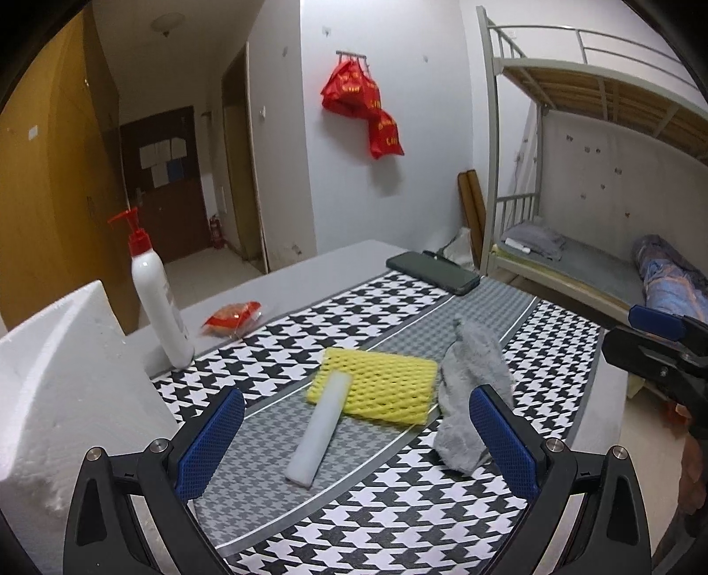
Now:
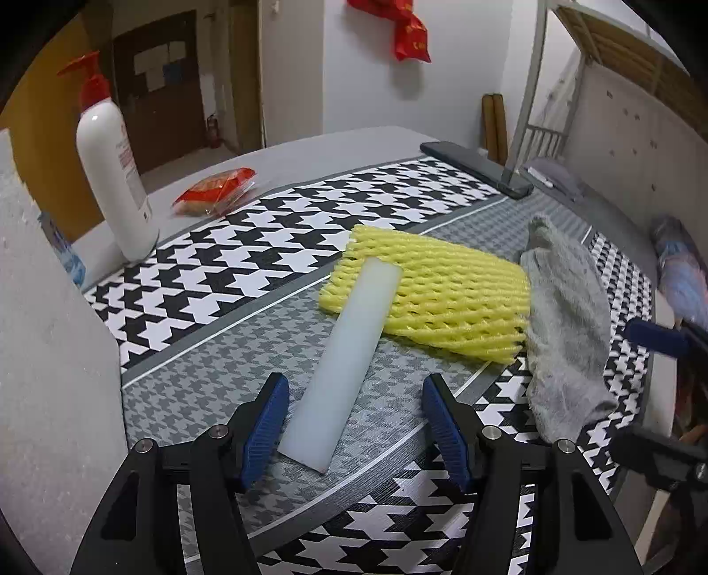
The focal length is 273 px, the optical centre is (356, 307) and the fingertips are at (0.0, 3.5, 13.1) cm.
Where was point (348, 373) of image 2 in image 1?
[319, 435]
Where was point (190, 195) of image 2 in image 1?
[215, 321]
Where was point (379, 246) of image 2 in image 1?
[341, 361]
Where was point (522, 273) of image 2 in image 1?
[431, 365]
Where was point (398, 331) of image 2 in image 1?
[352, 411]
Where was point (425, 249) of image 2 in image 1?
[368, 361]
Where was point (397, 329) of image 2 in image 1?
[351, 410]
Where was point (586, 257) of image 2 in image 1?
[492, 340]
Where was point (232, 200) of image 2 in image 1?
[246, 327]
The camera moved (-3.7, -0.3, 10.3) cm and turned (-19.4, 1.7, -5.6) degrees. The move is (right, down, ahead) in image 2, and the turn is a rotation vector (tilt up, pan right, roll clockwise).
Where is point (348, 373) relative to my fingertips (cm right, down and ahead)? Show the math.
In image 1: (319, 435)
Lens distortion: too large to triangulate
Depth ≈ 11.7 cm
Right of the camera = (x - centre x) · depth / focal length = (348 - 356) · 11.7 / 273 = -0.3 cm
Down from the camera = (y - centre y) · depth / focal length = (373 - 307) · 11.7 / 273 = 2.8 cm
From the fingertips = (right, down, depth) - fingertips = (-0.3, 2.8, 11.7) - (0.0, 3.5, 13.1) = (-0.3, -0.7, -1.4) cm
Would the fingertips close on that exact spot? yes
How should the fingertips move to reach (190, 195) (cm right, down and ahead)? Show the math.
In image 1: (215, 321)
Lens distortion: too large to triangulate
Depth ≈ 21.2 cm
Right of the camera ≈ -16.0 cm
Down from the camera ≈ -10.9 cm
From the fingertips = (right, down, depth) - fingertips = (-16.0, -10.9, 21.2) - (0.0, 3.5, 13.1) = (-16.0, -14.4, 8.1) cm
Would the fingertips close on that exact spot? no
